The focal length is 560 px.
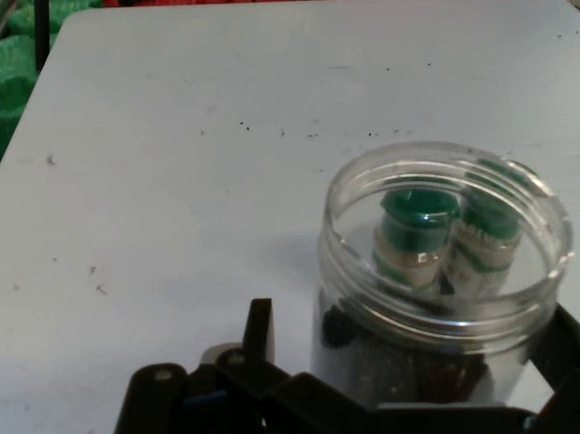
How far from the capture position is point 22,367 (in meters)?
0.32

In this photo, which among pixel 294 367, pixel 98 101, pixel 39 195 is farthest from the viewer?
pixel 98 101

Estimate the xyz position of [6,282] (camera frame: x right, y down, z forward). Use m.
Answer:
(-0.180, 0.042, 0.363)

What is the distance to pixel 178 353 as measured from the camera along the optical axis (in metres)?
0.32

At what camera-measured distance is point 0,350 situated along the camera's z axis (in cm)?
32.6

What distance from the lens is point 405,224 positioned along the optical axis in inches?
10.57

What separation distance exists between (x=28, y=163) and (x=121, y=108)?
0.10m

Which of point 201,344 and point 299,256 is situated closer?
point 201,344

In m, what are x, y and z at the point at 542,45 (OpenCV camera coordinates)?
(0.265, -0.181, 0.600)

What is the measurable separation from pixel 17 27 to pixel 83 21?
17.4 cm

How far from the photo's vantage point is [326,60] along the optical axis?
0.58m

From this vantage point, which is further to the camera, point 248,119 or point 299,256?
point 248,119

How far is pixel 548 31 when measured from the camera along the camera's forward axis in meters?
0.62

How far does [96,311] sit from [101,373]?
4.5 cm

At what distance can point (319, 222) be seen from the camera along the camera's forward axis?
1.326ft

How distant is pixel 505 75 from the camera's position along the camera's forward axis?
1.821 feet

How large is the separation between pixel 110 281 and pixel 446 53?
1.356 ft

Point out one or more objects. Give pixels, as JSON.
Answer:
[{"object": "clear plastic jar", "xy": [440, 274]}]
